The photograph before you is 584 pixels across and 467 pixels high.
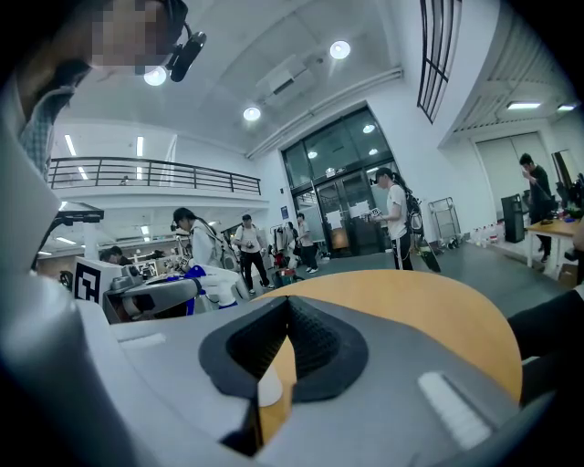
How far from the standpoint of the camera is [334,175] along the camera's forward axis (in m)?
3.400

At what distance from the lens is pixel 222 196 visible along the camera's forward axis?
335.0 cm

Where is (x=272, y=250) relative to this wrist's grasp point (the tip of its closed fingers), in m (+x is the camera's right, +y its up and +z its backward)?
(-0.541, -0.514, -3.671)

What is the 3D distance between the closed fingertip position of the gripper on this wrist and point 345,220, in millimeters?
3526

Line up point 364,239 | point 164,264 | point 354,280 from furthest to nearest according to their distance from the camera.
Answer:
point 364,239
point 164,264
point 354,280

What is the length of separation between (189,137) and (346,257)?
5.267 metres

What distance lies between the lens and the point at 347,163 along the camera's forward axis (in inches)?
125.36

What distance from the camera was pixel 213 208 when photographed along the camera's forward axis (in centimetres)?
330.7

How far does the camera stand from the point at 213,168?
10.771ft

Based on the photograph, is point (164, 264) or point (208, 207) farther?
point (208, 207)

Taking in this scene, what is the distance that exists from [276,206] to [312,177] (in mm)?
1375

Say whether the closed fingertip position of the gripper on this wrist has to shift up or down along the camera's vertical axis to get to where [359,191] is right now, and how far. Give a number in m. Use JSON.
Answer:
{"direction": "up", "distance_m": 0.980}

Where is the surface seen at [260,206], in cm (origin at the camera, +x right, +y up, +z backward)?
(-98.9, 73.3, -422.6)

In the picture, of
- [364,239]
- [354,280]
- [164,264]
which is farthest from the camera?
[364,239]

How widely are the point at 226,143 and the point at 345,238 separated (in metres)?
4.406

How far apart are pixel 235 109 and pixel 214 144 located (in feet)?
3.783

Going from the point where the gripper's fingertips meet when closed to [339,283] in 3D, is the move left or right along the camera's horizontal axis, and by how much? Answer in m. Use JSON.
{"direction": "right", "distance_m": 0.235}

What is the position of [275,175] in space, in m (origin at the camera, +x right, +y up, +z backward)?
(-0.525, 1.683, -4.082)

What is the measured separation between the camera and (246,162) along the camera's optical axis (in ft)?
13.572

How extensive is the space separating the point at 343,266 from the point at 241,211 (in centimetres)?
324.8

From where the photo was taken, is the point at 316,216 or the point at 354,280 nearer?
the point at 354,280

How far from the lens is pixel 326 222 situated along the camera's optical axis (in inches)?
142.87

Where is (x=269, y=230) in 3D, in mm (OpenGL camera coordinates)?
(-696, -10, -4231)

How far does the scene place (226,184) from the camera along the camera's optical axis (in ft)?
11.688

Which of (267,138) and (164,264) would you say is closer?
(164,264)

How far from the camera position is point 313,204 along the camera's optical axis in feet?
12.418

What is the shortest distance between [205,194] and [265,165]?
2.150 metres
